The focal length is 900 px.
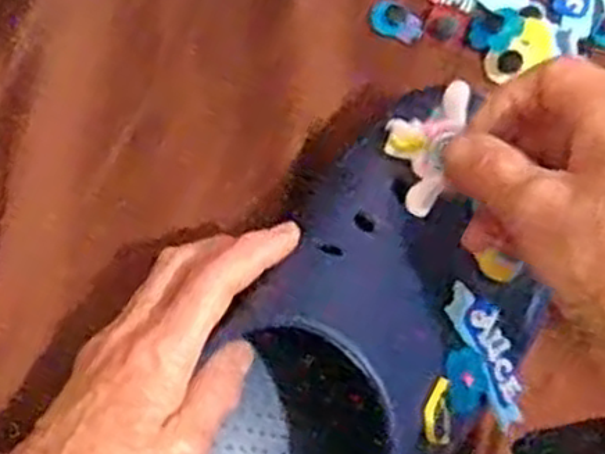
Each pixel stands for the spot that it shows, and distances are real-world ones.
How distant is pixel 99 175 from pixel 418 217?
0.15 metres

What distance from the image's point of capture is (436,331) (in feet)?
1.22

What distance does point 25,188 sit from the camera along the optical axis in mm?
421

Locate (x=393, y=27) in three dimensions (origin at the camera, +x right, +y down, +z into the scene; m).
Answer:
(0.042, -0.100, 0.482)

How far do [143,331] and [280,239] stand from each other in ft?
0.22

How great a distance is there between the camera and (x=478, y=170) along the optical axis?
13.56 inches

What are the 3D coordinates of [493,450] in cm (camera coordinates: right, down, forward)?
(8.2, 10.1, 42.5)

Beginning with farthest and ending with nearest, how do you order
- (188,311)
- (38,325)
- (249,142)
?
(249,142) → (38,325) → (188,311)

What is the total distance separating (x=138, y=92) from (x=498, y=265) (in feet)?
0.62

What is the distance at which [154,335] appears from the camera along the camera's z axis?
0.34m

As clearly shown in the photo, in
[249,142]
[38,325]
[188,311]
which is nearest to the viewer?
[188,311]

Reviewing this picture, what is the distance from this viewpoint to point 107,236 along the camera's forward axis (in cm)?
42.8

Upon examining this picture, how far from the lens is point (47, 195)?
0.42 meters

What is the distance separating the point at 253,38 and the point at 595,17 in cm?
17.1

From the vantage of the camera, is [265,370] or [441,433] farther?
[265,370]

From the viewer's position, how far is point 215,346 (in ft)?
1.16

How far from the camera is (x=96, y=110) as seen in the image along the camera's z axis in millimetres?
440

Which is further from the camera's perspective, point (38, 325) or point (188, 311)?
point (38, 325)

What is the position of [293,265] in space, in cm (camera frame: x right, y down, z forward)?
(-0.5, 1.6, 36.8)

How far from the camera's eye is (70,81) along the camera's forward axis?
440mm

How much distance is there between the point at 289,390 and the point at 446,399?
74 mm

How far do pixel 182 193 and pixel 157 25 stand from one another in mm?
88
